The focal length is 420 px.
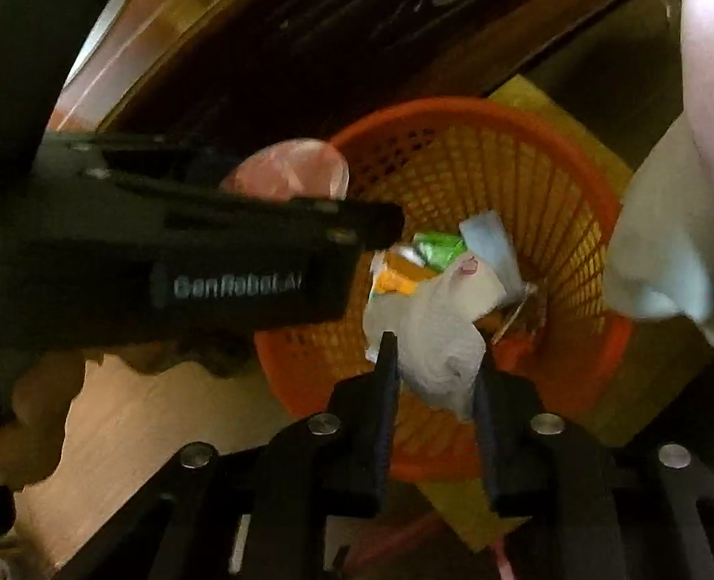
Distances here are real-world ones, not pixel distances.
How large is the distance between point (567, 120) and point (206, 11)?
348 mm

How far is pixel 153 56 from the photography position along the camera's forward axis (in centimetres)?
22.4

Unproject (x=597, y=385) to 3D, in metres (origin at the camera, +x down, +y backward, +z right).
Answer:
(0.047, -0.166, 0.107)

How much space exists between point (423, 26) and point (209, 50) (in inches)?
7.15

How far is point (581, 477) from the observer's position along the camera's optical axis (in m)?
0.060

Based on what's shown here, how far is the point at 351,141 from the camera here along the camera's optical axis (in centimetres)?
24.6

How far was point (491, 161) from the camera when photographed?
9.94 inches

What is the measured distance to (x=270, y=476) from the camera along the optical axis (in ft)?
0.227

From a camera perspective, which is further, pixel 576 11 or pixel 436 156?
pixel 576 11

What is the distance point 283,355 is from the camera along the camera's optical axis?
0.242 meters

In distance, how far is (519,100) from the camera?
387 mm

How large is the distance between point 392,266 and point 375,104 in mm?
160

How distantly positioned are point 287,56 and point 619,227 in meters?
0.255

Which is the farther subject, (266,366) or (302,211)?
(266,366)

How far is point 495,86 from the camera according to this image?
399mm

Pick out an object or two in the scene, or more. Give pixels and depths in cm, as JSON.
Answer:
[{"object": "crumpled white paper towel", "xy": [449, 341], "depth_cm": 11.4}]

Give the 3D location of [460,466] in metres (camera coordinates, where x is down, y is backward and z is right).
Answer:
(0.088, -0.188, 0.047)

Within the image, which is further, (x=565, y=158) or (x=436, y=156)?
(x=436, y=156)
